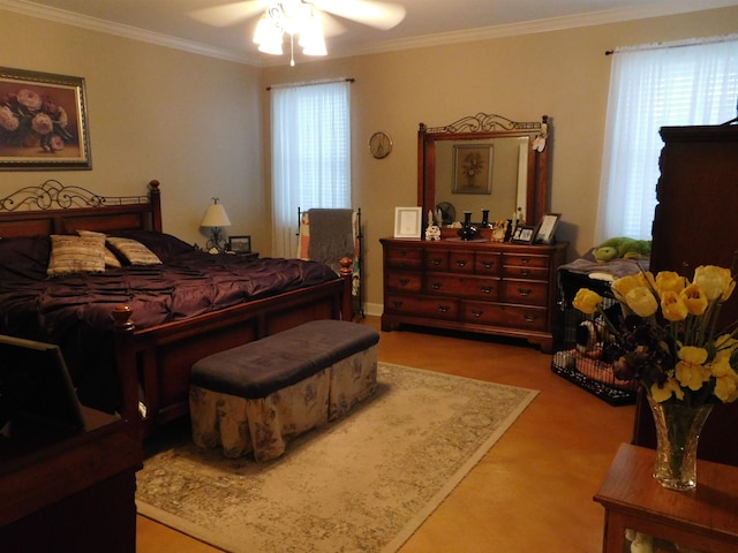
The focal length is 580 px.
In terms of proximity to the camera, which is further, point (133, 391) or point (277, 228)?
point (277, 228)

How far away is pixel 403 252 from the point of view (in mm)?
5121

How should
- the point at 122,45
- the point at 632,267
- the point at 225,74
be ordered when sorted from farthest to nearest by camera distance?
the point at 225,74 > the point at 122,45 > the point at 632,267

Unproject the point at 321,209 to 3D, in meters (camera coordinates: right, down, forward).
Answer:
(-0.47, -0.66, 5.66)

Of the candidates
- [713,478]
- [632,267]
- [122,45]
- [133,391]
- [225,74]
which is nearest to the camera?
[713,478]

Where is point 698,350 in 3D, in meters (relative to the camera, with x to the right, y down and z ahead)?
(0.74, 0.17, 1.30)

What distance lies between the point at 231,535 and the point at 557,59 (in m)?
4.21

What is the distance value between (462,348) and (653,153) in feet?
6.78

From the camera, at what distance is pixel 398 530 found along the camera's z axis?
230cm

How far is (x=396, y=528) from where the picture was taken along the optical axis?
2.31 metres

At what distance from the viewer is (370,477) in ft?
8.84

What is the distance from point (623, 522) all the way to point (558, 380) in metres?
2.69

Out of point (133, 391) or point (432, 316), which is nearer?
point (133, 391)

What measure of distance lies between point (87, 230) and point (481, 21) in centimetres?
352

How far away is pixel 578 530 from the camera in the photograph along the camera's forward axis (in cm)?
230

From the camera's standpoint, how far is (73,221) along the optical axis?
447cm

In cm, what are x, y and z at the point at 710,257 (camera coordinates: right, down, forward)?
(103, -6, 175)

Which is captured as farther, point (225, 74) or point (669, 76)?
point (225, 74)

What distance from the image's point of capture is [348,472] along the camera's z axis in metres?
2.73

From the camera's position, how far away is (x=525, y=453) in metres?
2.95

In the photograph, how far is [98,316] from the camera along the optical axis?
269 centimetres

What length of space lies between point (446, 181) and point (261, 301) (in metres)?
2.43

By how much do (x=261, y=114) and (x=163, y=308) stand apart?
3785mm
